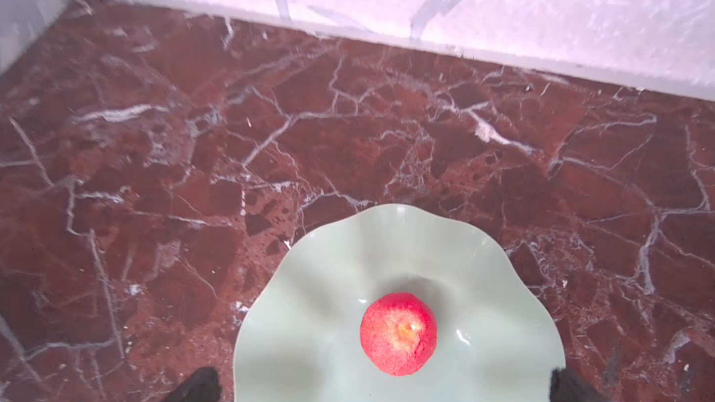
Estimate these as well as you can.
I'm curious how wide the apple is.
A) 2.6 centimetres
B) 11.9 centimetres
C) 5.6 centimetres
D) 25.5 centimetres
C

